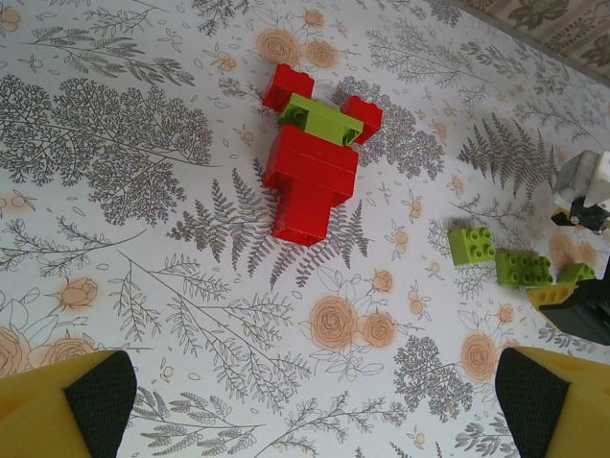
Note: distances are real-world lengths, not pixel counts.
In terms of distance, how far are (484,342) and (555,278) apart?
12.8 centimetres

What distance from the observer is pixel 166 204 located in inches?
10.34

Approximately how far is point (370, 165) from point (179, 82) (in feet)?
0.567

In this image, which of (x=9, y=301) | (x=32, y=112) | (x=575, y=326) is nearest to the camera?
(x=9, y=301)

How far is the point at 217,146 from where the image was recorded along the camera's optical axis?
286 millimetres

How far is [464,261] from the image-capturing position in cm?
33.6

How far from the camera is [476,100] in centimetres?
41.2

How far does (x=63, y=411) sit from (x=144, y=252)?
0.629ft

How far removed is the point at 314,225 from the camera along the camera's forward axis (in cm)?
26.8

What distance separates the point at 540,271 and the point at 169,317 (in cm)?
35.0

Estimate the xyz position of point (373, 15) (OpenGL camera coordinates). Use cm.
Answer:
(7.1, 22.0, -38.2)

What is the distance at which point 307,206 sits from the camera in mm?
268

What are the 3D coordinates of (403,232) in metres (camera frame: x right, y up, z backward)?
(0.088, -0.003, -0.333)

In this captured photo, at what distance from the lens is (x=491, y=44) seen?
0.447m

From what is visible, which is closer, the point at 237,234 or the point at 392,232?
the point at 237,234

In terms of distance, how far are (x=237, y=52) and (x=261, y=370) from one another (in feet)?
0.831

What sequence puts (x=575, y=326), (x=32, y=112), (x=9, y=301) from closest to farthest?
(x=9, y=301) → (x=32, y=112) → (x=575, y=326)

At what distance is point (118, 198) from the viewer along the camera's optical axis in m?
0.252

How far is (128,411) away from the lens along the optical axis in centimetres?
9.3

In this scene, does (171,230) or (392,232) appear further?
(392,232)

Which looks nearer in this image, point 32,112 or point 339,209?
point 32,112

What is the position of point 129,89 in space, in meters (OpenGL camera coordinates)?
(-0.128, 0.102, -0.272)

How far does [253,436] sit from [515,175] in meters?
0.368
